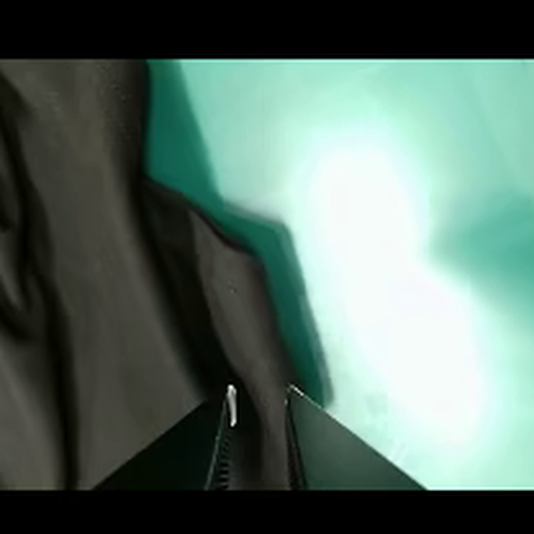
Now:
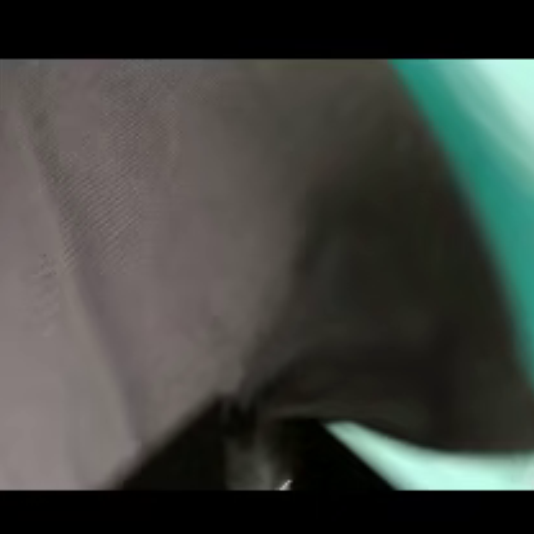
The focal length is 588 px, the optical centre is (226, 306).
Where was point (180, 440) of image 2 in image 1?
on the gripper
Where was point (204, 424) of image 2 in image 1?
on the gripper
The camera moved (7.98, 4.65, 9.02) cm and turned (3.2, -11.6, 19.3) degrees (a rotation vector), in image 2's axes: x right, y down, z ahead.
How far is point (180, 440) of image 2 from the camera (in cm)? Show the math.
Same point in image 1: it moves with the camera, so can't triangulate
Estimated depth ≈ 12.9 cm
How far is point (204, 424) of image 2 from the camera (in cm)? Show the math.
Same point in image 1: it moves with the camera, so can't triangulate
Estimated depth ≈ 13.8 cm
